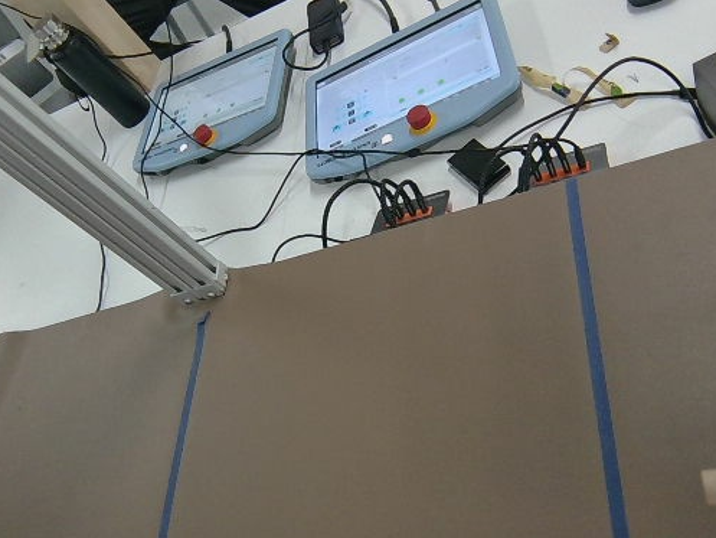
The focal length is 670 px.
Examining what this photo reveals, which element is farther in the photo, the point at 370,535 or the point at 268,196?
the point at 268,196

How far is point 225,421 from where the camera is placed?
63.8cm

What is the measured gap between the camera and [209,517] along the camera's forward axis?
58.6 centimetres

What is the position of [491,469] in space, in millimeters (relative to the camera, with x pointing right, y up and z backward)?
(99, -148, -489)

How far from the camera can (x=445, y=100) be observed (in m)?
0.838

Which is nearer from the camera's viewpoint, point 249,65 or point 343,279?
point 343,279

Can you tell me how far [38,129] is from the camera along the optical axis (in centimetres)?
54.8

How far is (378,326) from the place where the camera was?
609 millimetres

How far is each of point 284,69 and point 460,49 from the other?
31.3 cm

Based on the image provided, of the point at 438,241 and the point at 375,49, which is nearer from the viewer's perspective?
the point at 438,241

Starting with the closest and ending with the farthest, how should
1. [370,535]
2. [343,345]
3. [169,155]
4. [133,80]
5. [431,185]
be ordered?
[370,535], [343,345], [431,185], [169,155], [133,80]

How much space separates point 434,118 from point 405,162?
0.065m

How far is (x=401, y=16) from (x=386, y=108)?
0.225 meters

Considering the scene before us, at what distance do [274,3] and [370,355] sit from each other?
1.211 meters

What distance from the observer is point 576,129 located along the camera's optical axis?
0.753 metres

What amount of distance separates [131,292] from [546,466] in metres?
0.722

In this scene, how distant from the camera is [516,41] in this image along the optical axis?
2.882 ft

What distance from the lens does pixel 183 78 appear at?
121.2cm

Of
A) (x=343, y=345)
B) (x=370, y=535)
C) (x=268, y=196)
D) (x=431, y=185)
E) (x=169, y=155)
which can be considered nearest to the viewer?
(x=370, y=535)

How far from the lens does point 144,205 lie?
0.640 meters

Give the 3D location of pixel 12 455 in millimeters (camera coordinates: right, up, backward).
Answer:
(-404, -217, -767)

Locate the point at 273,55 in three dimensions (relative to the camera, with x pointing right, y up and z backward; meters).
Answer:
(-0.139, 0.349, -1.106)

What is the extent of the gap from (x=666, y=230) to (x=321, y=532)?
36.3 centimetres
